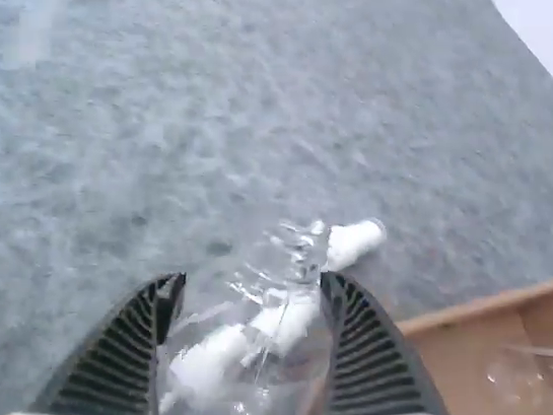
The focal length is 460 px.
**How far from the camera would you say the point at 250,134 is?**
26.6 cm.

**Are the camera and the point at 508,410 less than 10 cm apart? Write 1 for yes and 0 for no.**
0

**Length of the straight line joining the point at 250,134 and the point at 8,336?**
15.6 cm.

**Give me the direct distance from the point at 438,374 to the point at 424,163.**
12.6 cm.

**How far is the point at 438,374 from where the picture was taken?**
24.1 cm.

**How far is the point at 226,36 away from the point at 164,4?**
4.2 cm.

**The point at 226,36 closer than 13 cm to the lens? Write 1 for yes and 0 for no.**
0

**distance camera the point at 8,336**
19.3 cm.

